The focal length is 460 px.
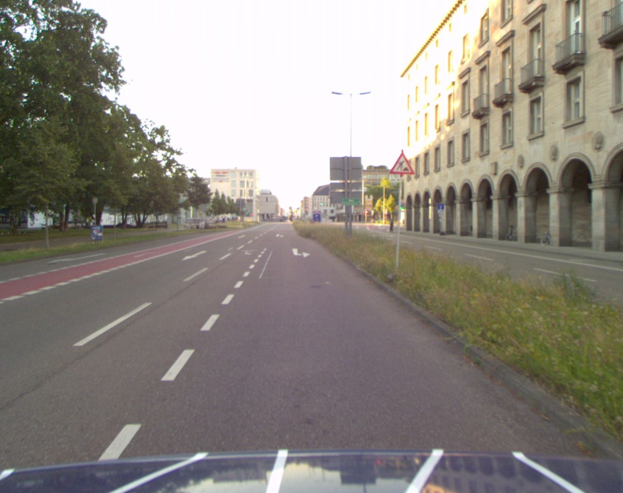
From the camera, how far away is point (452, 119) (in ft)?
139

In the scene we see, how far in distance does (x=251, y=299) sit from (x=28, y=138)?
1997cm

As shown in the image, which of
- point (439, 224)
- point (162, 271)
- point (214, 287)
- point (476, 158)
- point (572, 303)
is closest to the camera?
point (572, 303)

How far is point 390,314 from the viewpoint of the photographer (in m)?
7.79

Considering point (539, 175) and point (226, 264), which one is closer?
point (226, 264)

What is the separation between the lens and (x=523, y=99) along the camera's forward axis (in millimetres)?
29157

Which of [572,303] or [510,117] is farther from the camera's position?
[510,117]

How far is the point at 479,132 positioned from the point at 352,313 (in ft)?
105

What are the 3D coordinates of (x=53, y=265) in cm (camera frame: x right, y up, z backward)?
(-1017, -73, -1732)

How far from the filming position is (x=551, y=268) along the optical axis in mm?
16424

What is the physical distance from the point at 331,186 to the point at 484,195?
14.8 m

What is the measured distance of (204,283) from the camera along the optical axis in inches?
469

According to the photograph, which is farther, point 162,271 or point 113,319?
point 162,271

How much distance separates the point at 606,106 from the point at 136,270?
21.9 meters

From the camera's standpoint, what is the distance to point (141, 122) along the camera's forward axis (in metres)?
55.8

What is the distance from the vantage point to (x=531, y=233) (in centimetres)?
2943

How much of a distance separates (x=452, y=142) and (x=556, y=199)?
708 inches

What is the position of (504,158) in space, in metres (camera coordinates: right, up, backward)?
(13.00, 6.07, -31.95)

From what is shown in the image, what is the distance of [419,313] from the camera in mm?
7193

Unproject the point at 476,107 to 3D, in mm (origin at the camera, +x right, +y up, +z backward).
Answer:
(12362, 10646, -35244)

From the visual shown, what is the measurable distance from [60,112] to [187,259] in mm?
13812

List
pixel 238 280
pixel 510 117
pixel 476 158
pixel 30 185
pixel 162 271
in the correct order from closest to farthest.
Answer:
pixel 238 280
pixel 162 271
pixel 30 185
pixel 510 117
pixel 476 158

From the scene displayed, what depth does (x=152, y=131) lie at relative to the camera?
2287 inches
